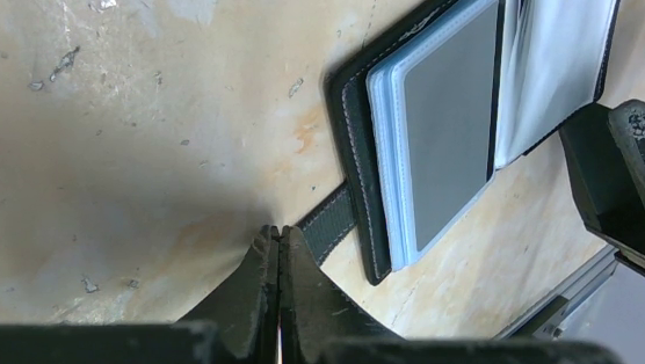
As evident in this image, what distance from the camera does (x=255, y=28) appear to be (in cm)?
11.6

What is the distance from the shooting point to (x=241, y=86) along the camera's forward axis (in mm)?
121

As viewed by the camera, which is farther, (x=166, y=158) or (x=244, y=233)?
(x=244, y=233)

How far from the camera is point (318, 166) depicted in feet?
0.509

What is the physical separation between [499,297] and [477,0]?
25.4 cm

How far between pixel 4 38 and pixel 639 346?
78.8 cm

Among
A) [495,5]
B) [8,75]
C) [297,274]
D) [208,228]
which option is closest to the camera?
[8,75]

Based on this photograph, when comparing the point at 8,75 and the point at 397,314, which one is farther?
the point at 397,314

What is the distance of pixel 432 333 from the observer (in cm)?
29.4

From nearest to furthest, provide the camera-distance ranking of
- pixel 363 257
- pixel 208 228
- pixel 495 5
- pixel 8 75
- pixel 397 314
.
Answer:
pixel 8 75, pixel 208 228, pixel 495 5, pixel 363 257, pixel 397 314

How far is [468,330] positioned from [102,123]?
302mm

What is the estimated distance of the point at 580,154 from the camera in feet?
0.891

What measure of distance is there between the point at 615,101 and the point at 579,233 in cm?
14.0

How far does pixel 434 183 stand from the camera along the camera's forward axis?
18.9 cm

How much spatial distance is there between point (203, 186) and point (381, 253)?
89mm

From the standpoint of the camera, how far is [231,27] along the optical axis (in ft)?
0.365

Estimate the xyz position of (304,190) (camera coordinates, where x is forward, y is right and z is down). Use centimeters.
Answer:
(15.5, -0.6, 0.3)

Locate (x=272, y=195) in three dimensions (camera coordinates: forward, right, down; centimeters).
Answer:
(14.5, -1.5, 0.4)

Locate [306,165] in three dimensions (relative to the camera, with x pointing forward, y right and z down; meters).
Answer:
(0.151, -0.005, -0.005)

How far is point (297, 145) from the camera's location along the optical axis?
0.144m

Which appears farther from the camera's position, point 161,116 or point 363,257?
point 363,257

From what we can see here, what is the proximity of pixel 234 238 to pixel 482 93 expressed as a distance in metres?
0.105

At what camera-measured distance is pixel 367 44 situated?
0.483ft
